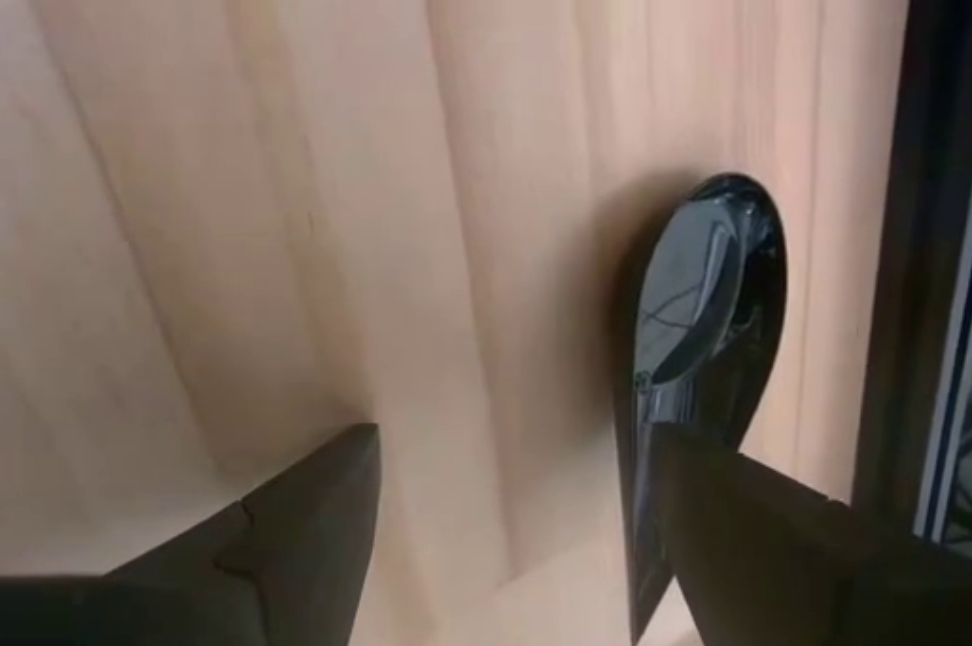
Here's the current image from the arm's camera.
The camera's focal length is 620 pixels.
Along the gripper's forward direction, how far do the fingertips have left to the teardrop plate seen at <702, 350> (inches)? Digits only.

1.0

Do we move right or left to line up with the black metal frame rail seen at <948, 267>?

right

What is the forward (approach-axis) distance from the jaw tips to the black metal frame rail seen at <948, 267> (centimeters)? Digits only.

6.5

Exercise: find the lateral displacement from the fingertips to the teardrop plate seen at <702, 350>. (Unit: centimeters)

4.1 to the right

